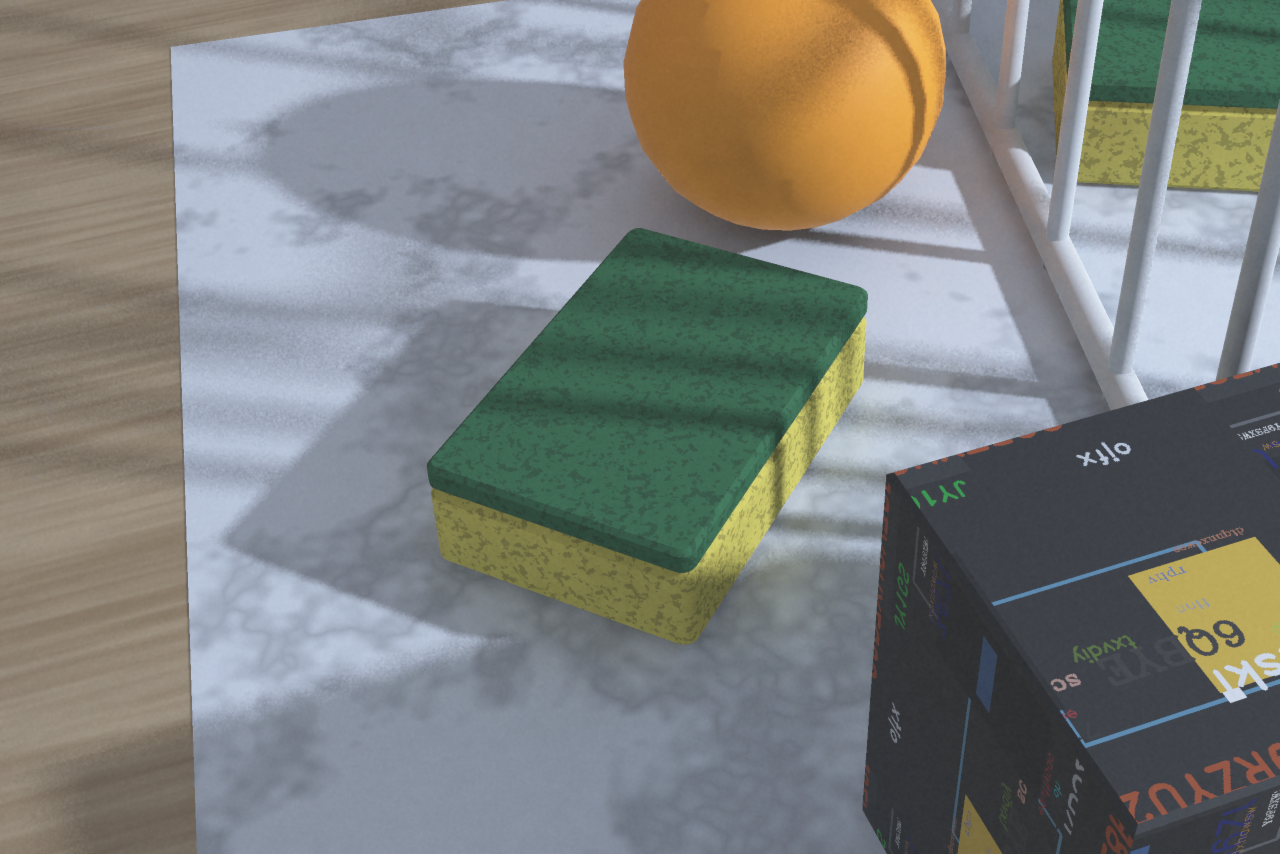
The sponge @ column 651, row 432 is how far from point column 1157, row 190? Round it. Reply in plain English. The sponge @ column 651, row 432 lies at a distance from point column 1157, row 190 of about 11 cm.
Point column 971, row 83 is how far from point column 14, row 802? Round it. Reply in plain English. Point column 971, row 83 lies at a distance from point column 14, row 802 of about 29 cm.
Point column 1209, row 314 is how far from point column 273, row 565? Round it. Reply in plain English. Point column 1209, row 314 lies at a distance from point column 273, row 565 of about 21 cm.
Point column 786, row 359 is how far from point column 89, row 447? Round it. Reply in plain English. Point column 786, row 359 lies at a distance from point column 89, row 447 of about 15 cm.
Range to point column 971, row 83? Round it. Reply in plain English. The estimated depth of point column 971, row 83 from the camera is 47 cm.
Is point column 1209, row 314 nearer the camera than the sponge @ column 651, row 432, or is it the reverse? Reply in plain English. Of point column 1209, row 314 and the sponge @ column 651, row 432, the camera is closer to the sponge @ column 651, row 432.
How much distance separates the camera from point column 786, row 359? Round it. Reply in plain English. From where the picture was taken, point column 786, row 359 is about 36 cm away.
